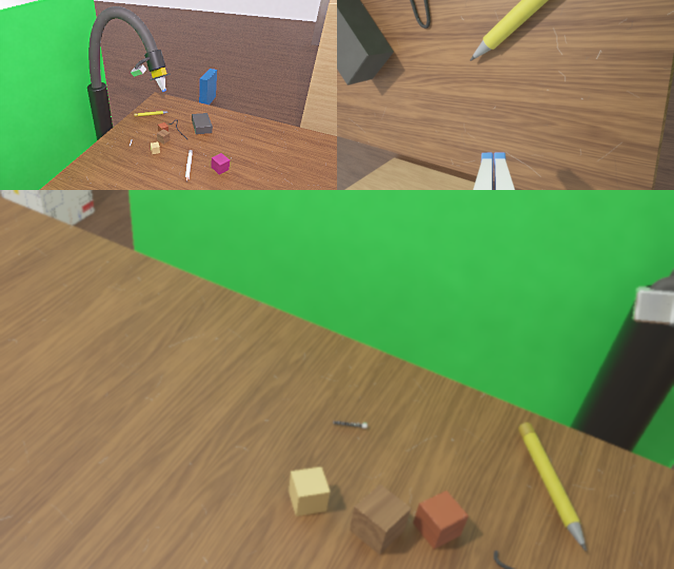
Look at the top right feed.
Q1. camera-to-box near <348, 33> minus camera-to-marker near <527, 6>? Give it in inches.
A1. ~2 in

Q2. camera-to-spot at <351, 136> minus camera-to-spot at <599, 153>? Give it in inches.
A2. ~6 in

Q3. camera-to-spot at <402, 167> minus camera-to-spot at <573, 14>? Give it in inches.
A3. ~50 in

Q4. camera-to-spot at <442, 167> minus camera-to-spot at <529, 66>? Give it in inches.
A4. ~46 in

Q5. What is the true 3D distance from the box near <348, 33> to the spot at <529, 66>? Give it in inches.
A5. ~7 in

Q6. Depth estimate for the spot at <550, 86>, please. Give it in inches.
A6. ~7 in

